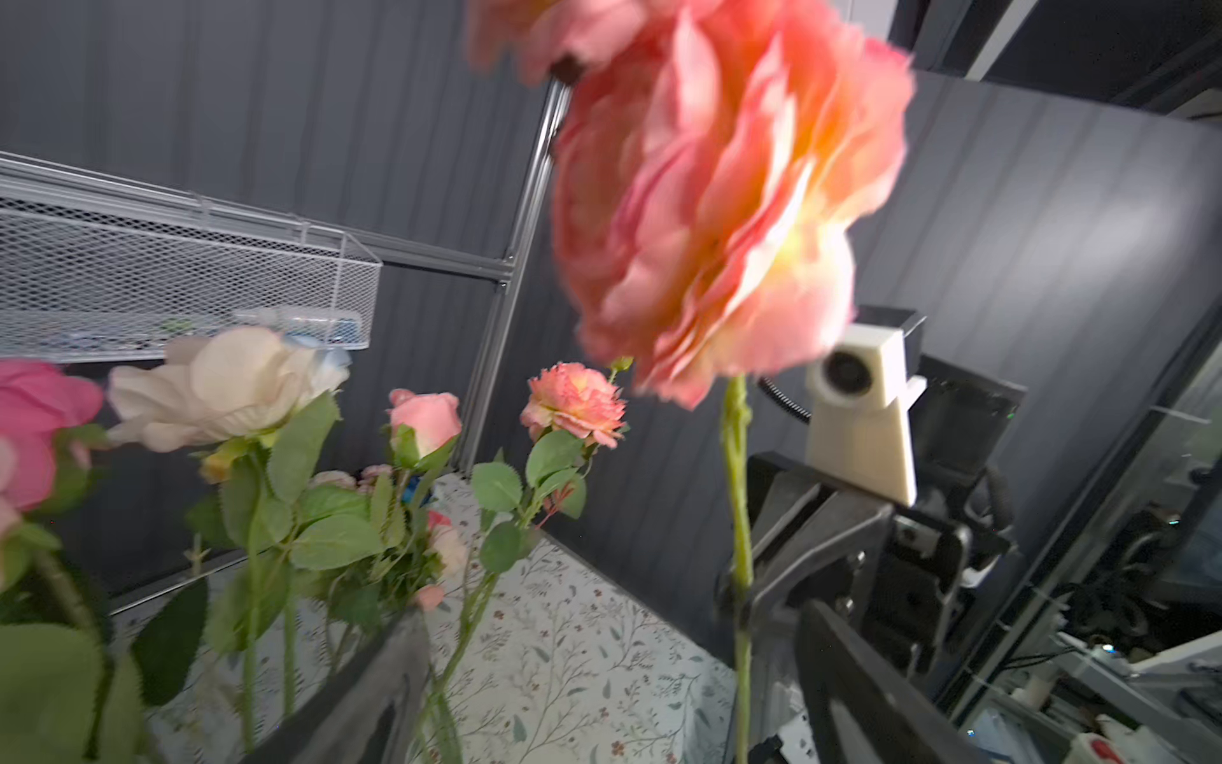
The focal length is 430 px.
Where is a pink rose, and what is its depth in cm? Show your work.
Location: (575, 399)
Opposite edges: (530, 398), (624, 408)
Apparent size = sqrt((624 - 530)^2 + (408 - 398)^2) = 95 px
Actual size ≈ 6.8 cm
Depth = focal length * actual size / apparent size = 430 * 6.8 / 95 = 30.8 cm
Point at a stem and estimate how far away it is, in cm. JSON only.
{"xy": [744, 571], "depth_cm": 15.8}
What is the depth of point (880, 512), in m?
0.185
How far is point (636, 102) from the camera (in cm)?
6.7
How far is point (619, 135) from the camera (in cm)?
7.0
